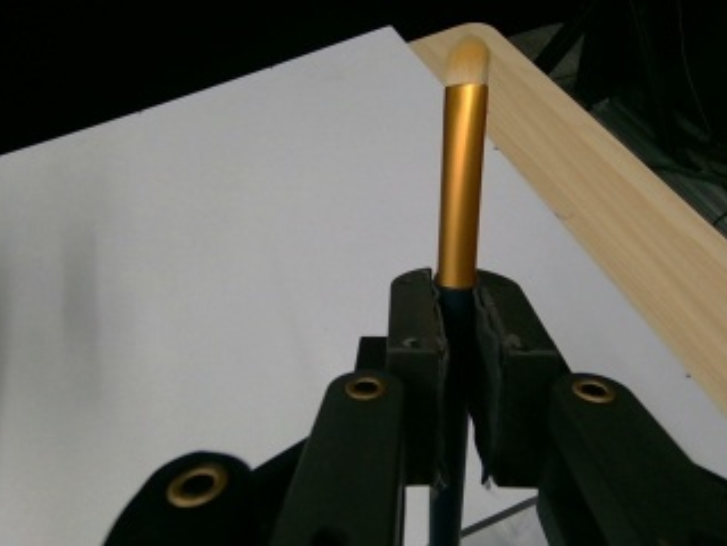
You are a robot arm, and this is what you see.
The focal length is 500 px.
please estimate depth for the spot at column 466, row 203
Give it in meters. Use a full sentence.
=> Relative to the camera, the spot at column 466, row 203 sits at a depth of 0.087 meters.
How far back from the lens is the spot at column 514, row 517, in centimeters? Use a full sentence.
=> Measured from the camera, the spot at column 514, row 517 is 22.3 centimeters away.
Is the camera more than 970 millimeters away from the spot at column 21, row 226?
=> no
